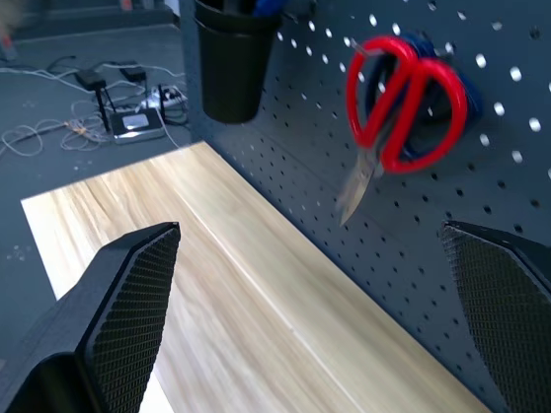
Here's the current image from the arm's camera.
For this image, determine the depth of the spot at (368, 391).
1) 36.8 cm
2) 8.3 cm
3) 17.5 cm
1) 36.8 cm
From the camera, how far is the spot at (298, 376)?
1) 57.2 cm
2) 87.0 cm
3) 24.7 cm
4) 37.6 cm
4) 37.6 cm
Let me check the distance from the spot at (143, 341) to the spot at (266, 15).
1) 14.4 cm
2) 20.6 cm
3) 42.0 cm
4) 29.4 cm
4) 29.4 cm
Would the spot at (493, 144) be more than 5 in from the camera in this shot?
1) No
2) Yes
2) Yes
